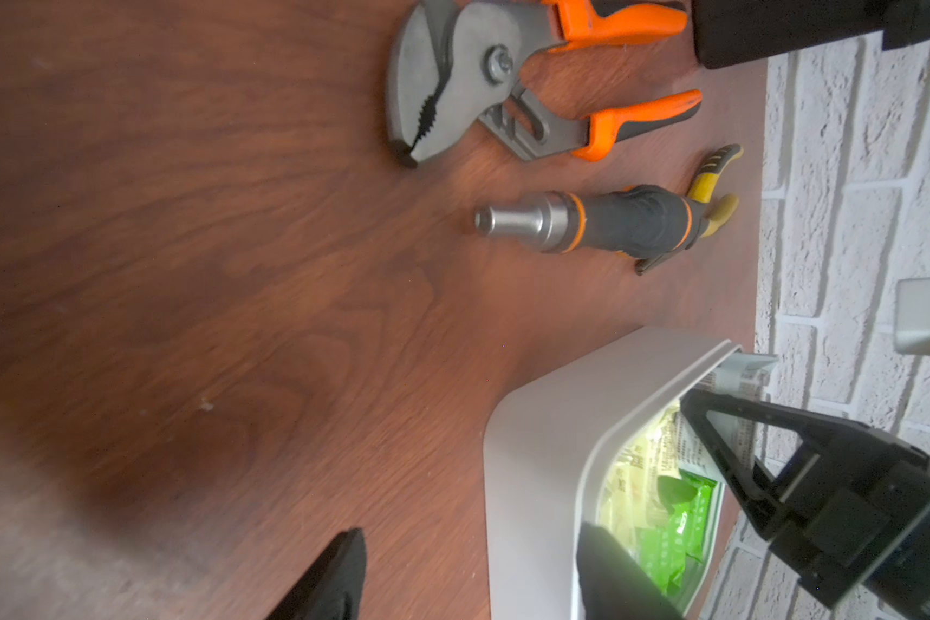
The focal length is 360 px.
If a wiper moved leftward across the whole photo, which would it pass later, the orange pliers at pixel (462, 52) or the screwdriver at pixel (642, 222)?
Answer: the orange pliers
Drag the screwdriver at pixel (642, 222) horizontally toward the nearest side edge of the frame. Which of its sides is at the back, left or right?
Answer: left
If a photographer sorted just the screwdriver at pixel (642, 222) and the orange pliers at pixel (462, 52) into near and far layers, would the screwdriver at pixel (642, 222) go in the foreground or the background?
Answer: the background
If a depth image from this camera shows near things brighter, would the orange pliers at pixel (462, 52) appear brighter than the screwdriver at pixel (642, 222)?
Answer: yes
